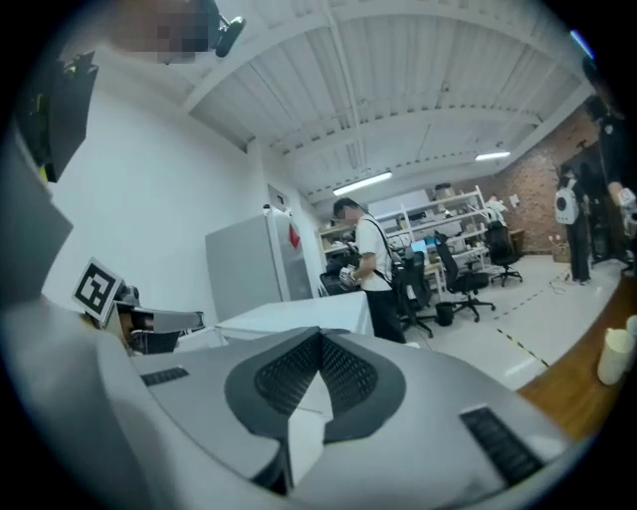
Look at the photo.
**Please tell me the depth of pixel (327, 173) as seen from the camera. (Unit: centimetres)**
295.5 centimetres.

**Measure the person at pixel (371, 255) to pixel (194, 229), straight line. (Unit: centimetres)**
130.0 centimetres.

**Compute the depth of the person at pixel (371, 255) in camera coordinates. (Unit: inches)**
40.5 inches.

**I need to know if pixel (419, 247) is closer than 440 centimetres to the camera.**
Yes.

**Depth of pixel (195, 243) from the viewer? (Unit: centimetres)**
89.9 centimetres.

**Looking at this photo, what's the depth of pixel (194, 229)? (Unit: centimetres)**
90.9 centimetres.

